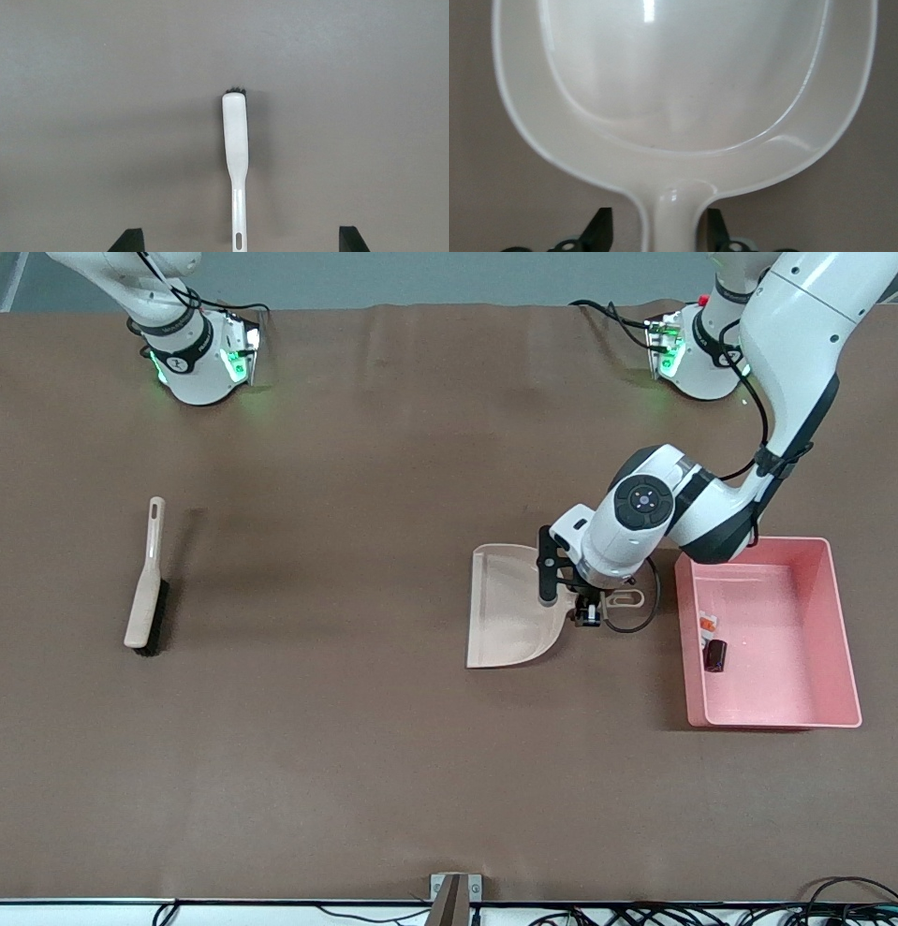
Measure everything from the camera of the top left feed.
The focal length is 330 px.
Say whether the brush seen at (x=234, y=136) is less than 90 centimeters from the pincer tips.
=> Yes.
